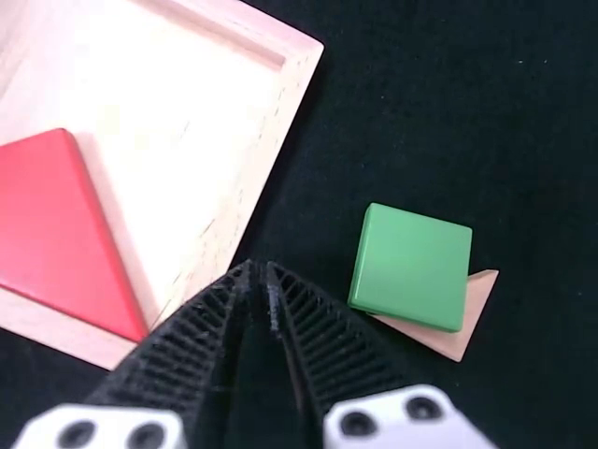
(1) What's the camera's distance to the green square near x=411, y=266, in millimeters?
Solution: 135 millimeters.
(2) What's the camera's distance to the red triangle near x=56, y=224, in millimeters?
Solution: 129 millimeters.
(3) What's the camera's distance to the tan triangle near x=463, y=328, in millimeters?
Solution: 143 millimeters.
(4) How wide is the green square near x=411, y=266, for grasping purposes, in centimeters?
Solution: 3.6 centimeters.
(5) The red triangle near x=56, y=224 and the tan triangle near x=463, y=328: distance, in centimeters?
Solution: 13.4 centimeters.
